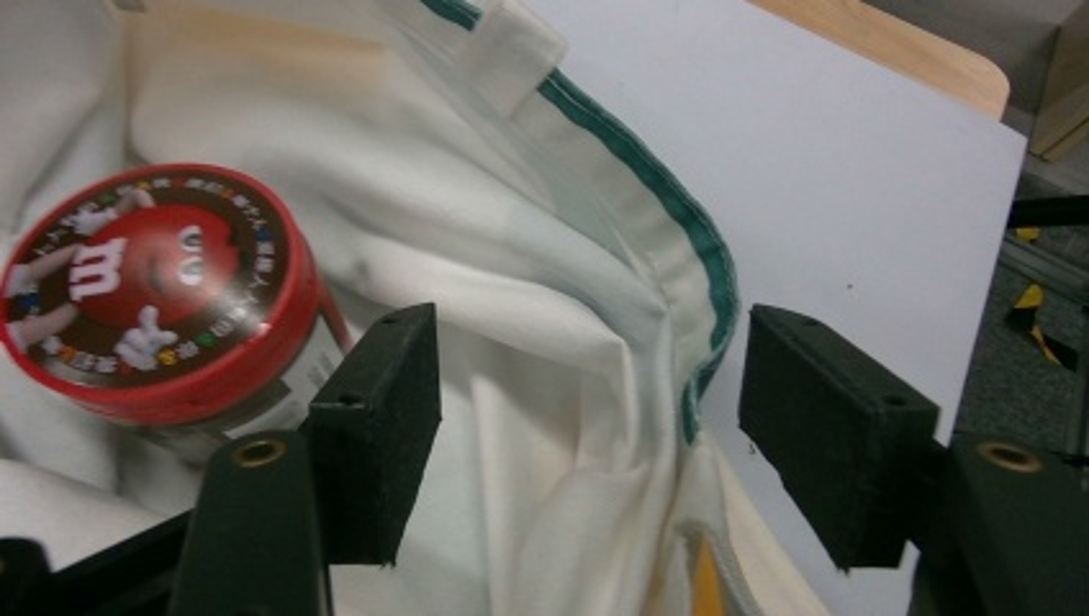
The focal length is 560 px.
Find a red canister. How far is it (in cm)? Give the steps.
Position in the image: (170, 319)
Endpoints: (119, 421), (242, 176)
Size in pixels = √((242 − 119)² + (421 − 176)²) = 274 px
Real size ≈ 6.4 cm
Distance from the camera = focal length × real size / size in pixels = 560 × 6.4 / 274 = 13.1 cm
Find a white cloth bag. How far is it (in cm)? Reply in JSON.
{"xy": [481, 198], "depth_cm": 17.1}
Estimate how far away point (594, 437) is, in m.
0.178
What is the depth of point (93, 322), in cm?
11.8
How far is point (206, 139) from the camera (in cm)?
19.0
